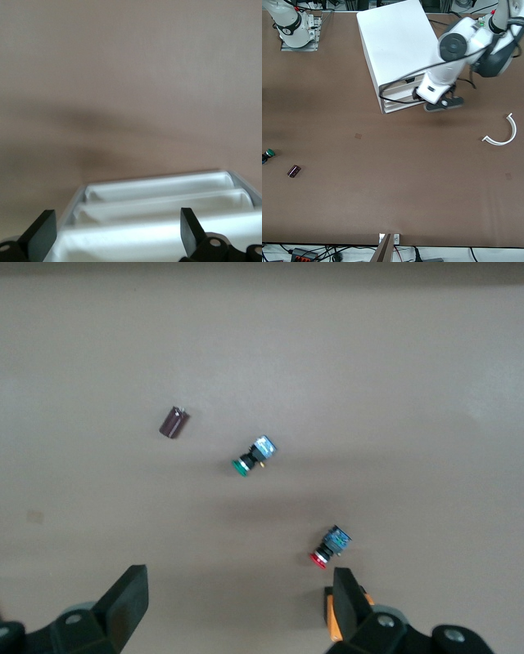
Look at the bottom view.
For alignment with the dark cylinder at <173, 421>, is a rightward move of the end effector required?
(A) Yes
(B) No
(B)
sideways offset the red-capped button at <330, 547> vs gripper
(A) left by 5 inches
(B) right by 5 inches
(B)
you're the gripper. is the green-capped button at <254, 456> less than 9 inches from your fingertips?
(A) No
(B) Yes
(A)
